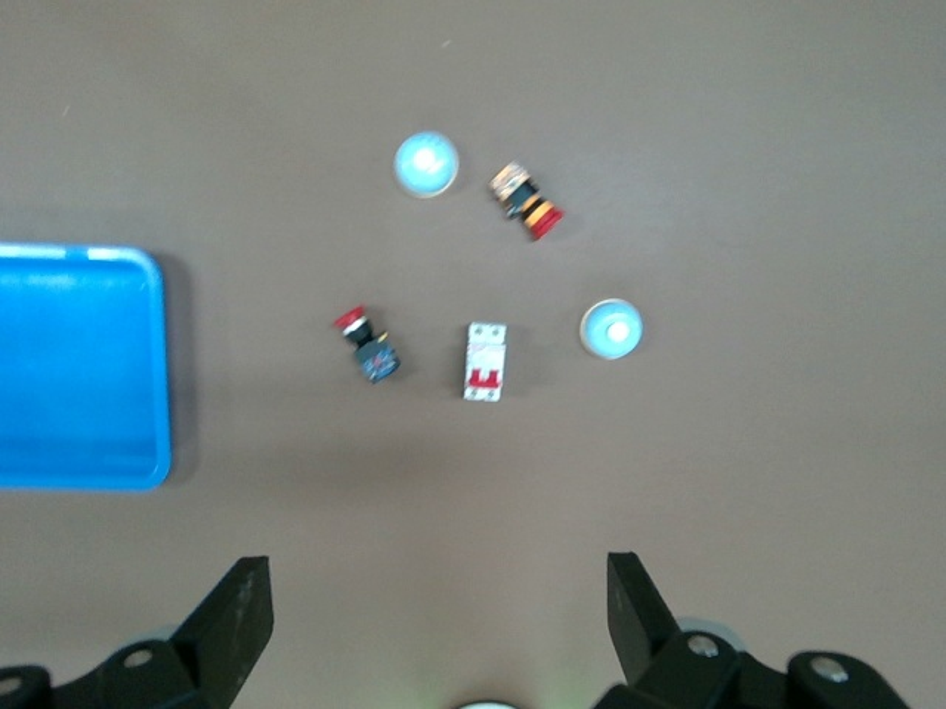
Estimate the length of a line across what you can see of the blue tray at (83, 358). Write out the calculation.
Actual span ≈ 26.0 cm
Edges: (85, 247), (85, 488)
Span in the image = 488 - 247 = 241 px
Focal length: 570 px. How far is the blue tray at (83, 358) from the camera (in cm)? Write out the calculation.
Distance = focal length * actual span / span in the image = 570 * 26.0 / 241 = 61.5 cm
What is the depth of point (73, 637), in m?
0.682
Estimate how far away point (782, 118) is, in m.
0.588
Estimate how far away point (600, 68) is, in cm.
58.3
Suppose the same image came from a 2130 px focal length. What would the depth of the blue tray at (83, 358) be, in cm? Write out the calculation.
Distance = focal length * actual span / span in the image = 2130 * 26.0 / 241 = 229.8 cm
